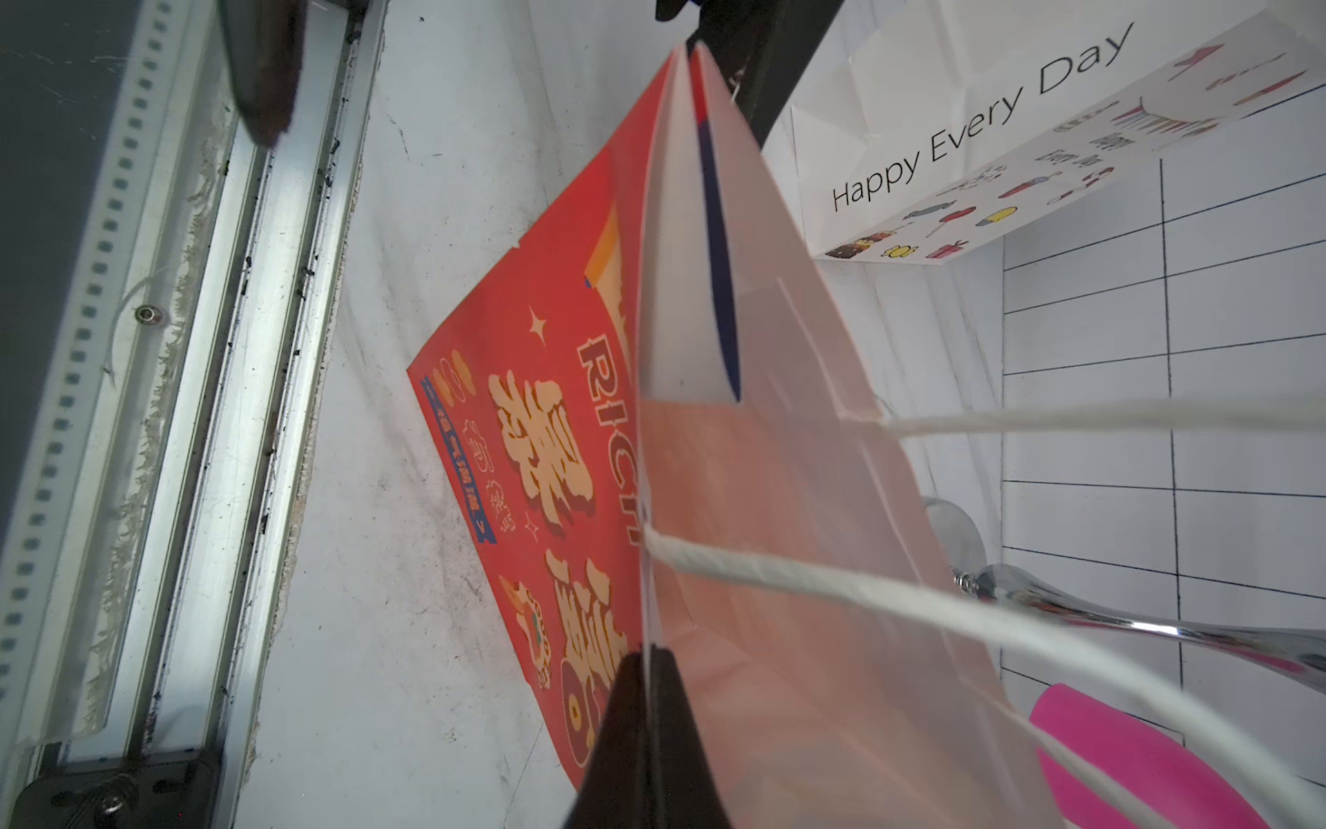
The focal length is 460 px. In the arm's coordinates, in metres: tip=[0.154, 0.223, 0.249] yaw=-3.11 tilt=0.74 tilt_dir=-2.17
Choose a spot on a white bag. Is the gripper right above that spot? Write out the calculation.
White bag: at (992, 108)
Where the gripper would land: (568, 613)
Offset right in the picture ~ 0.287 m
Offset up in the picture ~ 0.265 m
Picture right, in the arm's axes = (cos(yaw), sin(yaw)) = (cos(-3.11), sin(-3.11)) = (-1.000, -0.032)
Picture up, in the arm's axes = (-sin(yaw), cos(yaw)) = (0.032, -1.000)
Move = offset right * picture right + offset up * picture up = 0.287 * (-1.000, -0.032) + 0.265 * (0.032, -1.000) = (-0.279, -0.274) m
Goal = tip + move = (0.154, 0.223) + (-0.279, -0.274) = (-0.125, -0.051) m
Length of the move = sqrt((-0.279)**2 + (-0.274)**2) = 0.391 m
Lined up (within 0.02 m)? 0.391 >= 0.02, so no
